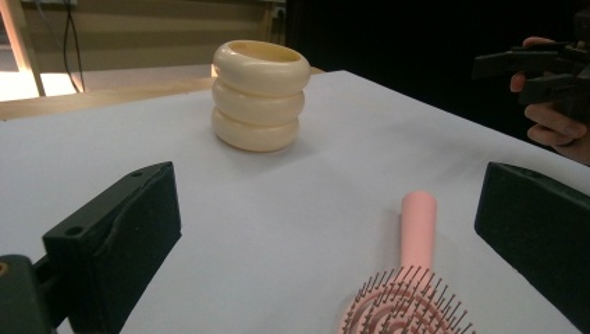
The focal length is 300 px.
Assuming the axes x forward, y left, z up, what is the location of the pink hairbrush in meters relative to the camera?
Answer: (0.197, -0.078, -0.073)
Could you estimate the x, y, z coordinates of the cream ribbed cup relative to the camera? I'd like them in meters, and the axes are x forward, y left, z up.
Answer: (0.297, 0.034, 0.071)
